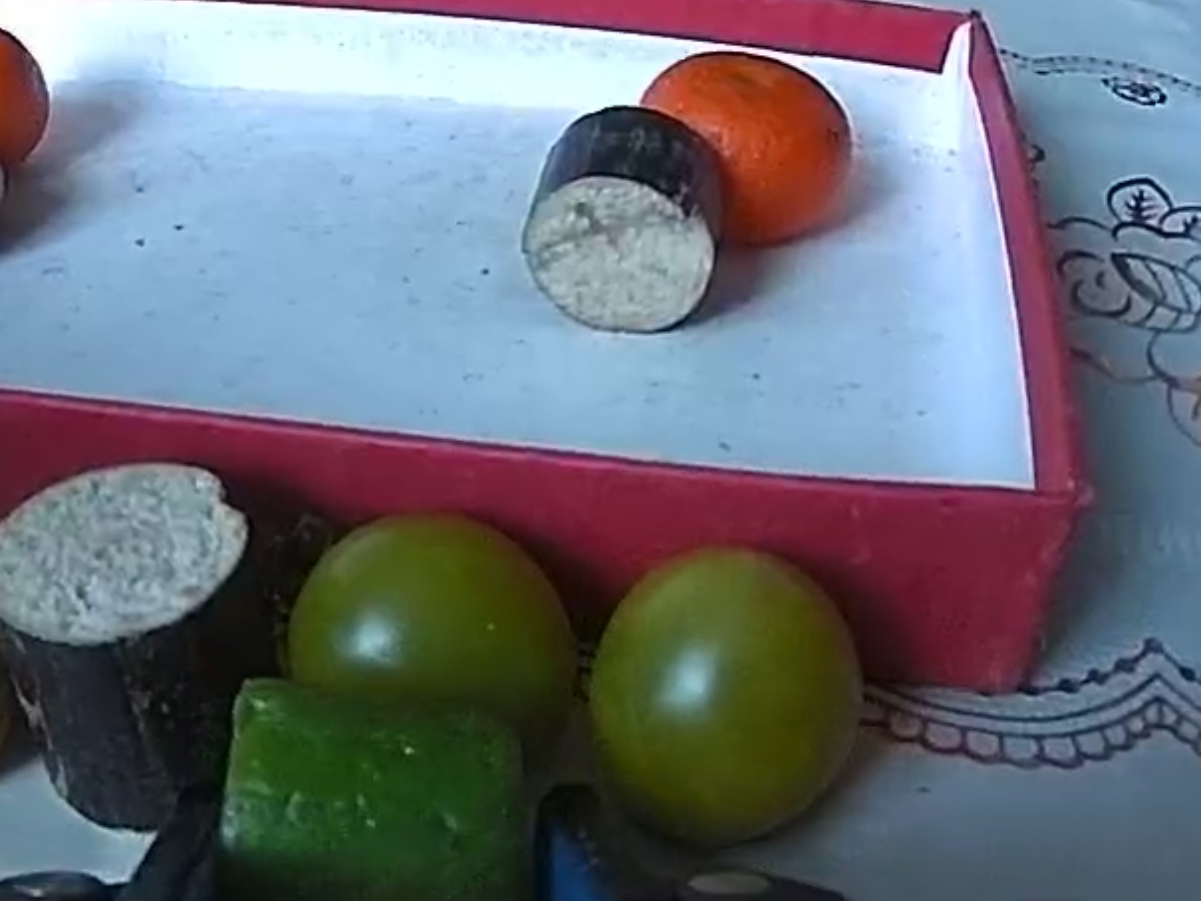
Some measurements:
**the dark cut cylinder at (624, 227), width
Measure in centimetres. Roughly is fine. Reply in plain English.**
The dark cut cylinder at (624, 227) is approximately 3 cm in width.

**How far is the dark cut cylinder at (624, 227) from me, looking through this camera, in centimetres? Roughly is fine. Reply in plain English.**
The dark cut cylinder at (624, 227) has a depth from the camera of 25 cm.

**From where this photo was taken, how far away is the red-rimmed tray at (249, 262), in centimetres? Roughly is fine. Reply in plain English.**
The red-rimmed tray at (249, 262) has a depth from the camera of 29 cm.

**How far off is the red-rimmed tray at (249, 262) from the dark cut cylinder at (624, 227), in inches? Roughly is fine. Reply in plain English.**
A straight line from the dark cut cylinder at (624, 227) to the red-rimmed tray at (249, 262) would be 3 in long.

